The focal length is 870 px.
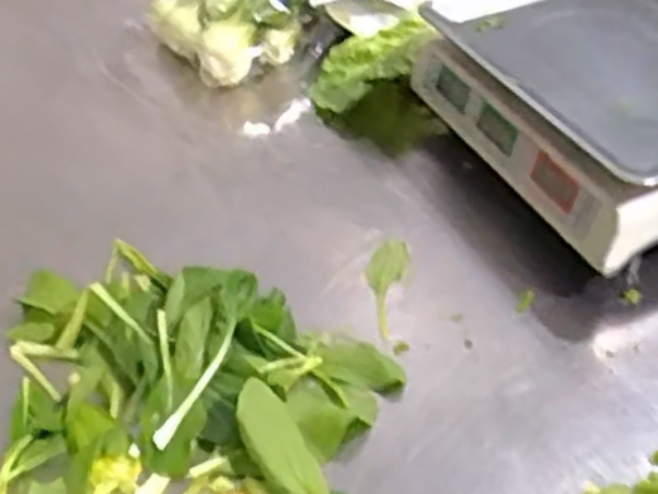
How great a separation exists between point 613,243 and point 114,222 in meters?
0.487

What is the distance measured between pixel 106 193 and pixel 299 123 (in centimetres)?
21.2

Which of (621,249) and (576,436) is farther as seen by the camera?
(621,249)

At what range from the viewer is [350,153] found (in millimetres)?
874

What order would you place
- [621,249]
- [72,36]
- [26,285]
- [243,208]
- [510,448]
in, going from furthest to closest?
[72,36], [243,208], [26,285], [621,249], [510,448]

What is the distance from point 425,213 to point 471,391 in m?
0.216

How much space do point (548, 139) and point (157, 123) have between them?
17.65 inches

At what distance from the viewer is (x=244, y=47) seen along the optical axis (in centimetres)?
92.9

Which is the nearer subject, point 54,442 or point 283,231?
point 54,442

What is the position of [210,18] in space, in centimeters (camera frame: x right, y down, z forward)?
(-12.9, -24.9, 98.4)

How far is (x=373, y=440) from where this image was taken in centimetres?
58.9

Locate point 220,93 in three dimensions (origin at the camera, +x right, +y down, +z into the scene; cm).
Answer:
(-11.7, -16.6, 97.0)

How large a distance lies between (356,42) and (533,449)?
55.4 cm

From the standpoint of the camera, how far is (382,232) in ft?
2.515

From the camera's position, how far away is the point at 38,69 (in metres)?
1.138

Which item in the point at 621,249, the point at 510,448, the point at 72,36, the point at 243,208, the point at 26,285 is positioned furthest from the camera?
the point at 72,36

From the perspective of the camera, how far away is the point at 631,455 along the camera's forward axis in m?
0.546

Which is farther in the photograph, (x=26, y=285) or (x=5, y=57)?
(x=5, y=57)

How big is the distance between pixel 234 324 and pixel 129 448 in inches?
4.33

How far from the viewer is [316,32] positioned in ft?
3.237

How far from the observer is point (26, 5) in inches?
49.31

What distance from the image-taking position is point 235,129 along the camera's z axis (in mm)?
934

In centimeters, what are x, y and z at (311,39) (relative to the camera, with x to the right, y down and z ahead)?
(-1.8, -23.1, 99.5)
